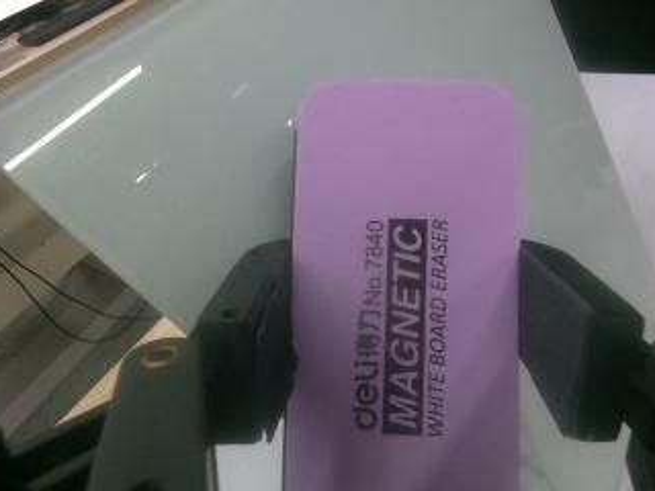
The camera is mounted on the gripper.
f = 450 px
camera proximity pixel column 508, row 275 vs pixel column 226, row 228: pixel column 508, row 275
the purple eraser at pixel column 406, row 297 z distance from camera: 3.2 inches
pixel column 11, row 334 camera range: 62.8 inches
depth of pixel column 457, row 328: 3.2 inches
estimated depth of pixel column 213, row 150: 4.5 inches
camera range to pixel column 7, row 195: 46.6 inches
